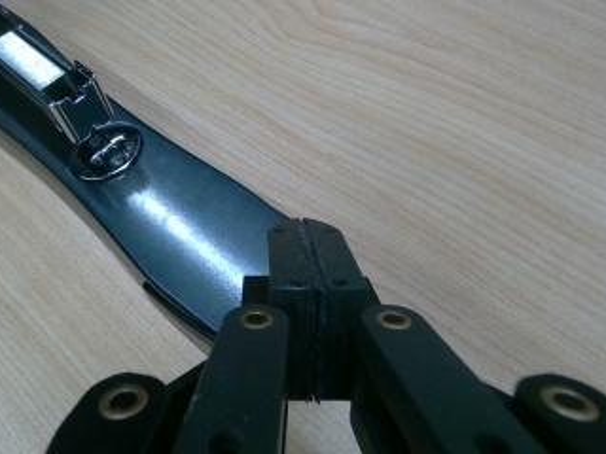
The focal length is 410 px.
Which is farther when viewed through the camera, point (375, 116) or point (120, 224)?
point (375, 116)

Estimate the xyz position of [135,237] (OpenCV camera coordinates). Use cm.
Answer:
(-5.7, 0.4, 13.6)

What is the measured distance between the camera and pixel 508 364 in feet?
0.450

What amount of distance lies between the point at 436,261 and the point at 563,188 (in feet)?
0.209

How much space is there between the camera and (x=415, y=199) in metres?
0.165

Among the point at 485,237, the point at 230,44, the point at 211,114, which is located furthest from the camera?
the point at 230,44

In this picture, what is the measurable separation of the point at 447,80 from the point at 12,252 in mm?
200

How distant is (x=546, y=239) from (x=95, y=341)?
165mm

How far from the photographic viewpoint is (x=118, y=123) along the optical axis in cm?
15.1

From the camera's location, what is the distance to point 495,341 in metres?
0.140

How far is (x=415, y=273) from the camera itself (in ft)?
0.494

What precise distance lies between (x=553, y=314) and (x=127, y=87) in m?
0.197

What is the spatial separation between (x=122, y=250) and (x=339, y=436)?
0.092 m

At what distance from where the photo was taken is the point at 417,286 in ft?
0.487

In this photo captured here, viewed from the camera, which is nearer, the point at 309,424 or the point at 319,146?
the point at 309,424

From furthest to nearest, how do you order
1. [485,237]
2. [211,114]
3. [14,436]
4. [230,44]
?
[230,44], [211,114], [485,237], [14,436]

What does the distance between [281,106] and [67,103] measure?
0.295 ft

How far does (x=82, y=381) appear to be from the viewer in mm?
126

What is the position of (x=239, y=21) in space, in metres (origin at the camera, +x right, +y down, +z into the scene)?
(-0.033, -0.108, 0.213)

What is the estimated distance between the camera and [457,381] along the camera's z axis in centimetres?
5.3

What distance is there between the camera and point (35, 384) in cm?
12.5

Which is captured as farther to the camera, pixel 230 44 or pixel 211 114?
pixel 230 44

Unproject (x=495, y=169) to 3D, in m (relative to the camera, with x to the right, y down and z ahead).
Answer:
(0.077, -0.023, 0.174)
